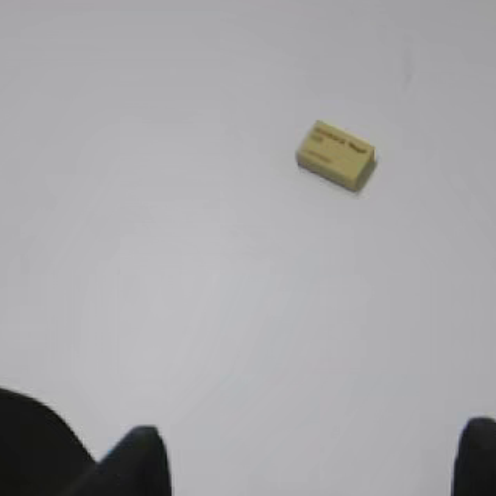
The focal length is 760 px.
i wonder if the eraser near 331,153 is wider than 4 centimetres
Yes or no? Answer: no
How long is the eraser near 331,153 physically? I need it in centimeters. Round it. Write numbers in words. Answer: three centimetres
